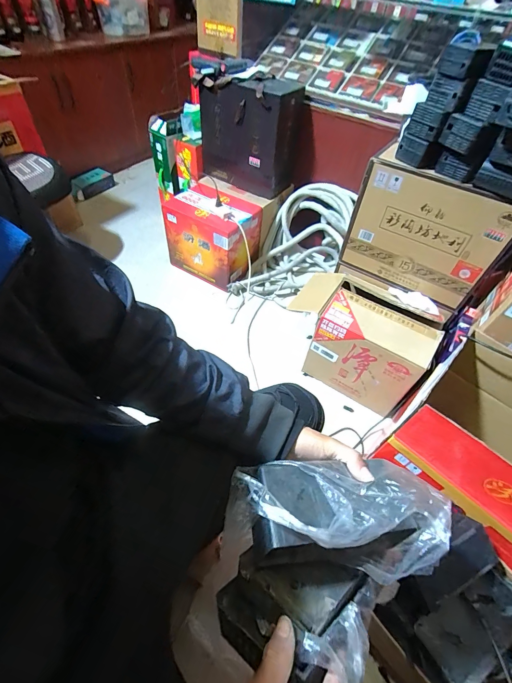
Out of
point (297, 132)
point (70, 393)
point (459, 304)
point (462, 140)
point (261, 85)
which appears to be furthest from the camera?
point (297, 132)

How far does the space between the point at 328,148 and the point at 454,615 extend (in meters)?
1.41

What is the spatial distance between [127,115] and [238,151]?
0.93 metres

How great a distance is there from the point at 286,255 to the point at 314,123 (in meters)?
0.50

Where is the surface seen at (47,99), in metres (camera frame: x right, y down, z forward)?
(-1.022, -1.187, 1.543)

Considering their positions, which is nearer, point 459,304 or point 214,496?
point 214,496

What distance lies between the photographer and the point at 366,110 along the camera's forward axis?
3.595 feet

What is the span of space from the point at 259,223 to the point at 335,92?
0.52 metres

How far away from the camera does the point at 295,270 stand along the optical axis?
4.784 feet

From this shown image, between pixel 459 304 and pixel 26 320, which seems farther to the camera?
pixel 459 304

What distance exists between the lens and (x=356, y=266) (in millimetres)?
1010

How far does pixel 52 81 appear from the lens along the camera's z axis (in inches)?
60.79

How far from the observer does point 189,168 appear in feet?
4.39

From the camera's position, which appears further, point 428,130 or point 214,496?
point 428,130

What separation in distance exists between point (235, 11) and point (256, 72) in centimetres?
21.3

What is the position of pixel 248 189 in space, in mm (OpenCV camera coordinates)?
(-31, -633, 1305)

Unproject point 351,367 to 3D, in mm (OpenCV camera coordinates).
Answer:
(295, 80, 971)

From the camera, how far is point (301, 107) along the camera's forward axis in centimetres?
116.5

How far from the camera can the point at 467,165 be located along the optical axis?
2.326ft

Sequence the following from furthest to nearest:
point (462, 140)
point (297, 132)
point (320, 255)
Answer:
point (320, 255)
point (297, 132)
point (462, 140)

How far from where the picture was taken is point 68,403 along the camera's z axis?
29.4 cm

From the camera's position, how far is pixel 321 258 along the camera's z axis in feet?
4.79

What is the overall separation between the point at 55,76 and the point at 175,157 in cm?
81.3
